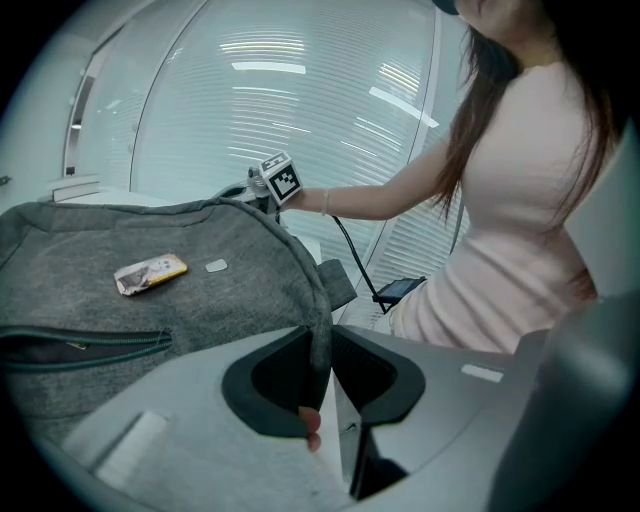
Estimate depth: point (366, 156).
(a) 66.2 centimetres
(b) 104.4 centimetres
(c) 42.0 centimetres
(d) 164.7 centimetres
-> c
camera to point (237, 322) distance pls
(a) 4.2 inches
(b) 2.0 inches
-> a
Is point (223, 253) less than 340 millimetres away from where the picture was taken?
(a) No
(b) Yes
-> b
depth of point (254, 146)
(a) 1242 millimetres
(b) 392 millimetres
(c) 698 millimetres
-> b
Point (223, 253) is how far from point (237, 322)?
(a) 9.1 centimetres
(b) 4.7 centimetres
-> a
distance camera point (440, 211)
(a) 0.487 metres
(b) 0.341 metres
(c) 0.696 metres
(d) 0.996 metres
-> a
